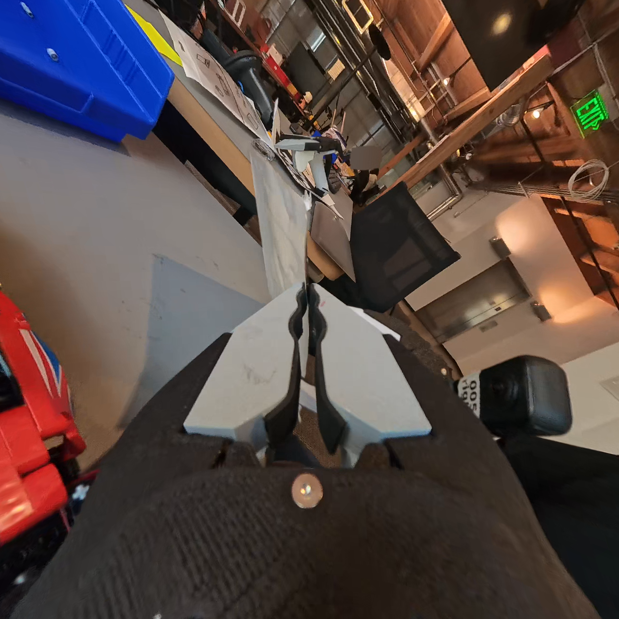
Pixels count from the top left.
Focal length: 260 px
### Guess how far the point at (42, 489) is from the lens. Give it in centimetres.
8.6 centimetres

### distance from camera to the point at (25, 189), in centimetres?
19.3 centimetres

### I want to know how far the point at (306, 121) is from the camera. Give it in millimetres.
4844 millimetres

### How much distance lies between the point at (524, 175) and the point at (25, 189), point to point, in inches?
264.8 inches

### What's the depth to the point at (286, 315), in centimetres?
10.5 centimetres

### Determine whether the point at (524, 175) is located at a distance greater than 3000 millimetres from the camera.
yes

